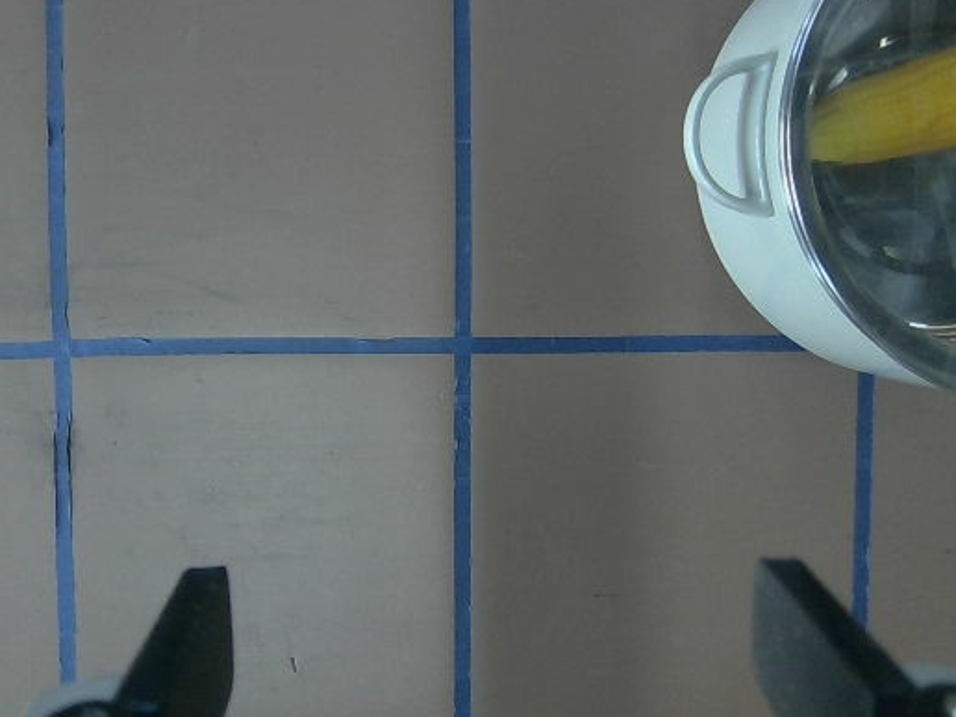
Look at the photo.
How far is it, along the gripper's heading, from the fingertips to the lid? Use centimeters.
27.5 cm.
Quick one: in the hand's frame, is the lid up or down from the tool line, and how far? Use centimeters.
Up: 12.2 cm.
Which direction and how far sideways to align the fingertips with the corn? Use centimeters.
Right: 24.3 cm.
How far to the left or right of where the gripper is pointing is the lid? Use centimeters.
Right: 22.4 cm.
